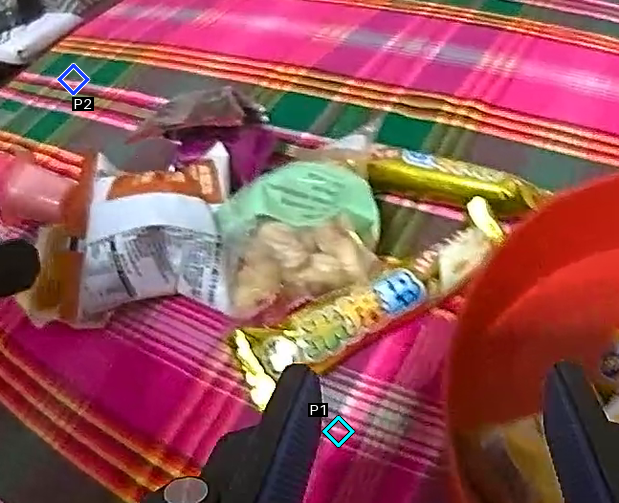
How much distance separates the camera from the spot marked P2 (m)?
0.475 m

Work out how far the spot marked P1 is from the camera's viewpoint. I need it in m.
0.227 m

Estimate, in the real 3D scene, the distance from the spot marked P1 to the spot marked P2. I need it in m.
0.398 m

